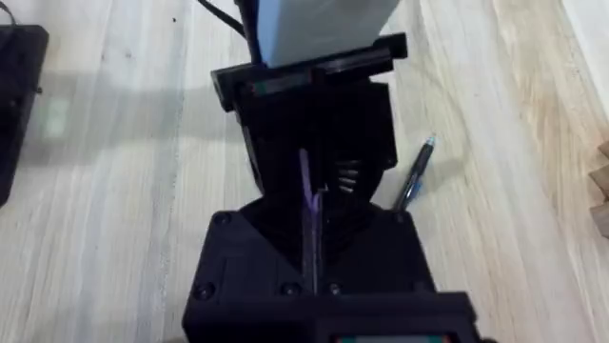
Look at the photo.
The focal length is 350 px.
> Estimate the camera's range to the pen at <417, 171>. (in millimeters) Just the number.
339
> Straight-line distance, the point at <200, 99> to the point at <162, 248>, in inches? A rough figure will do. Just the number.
6
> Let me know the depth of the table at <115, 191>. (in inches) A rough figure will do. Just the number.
13
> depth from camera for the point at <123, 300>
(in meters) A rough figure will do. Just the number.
0.29
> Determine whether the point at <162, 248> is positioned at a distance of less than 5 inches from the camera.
No.
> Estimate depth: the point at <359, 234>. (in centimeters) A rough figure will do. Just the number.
16
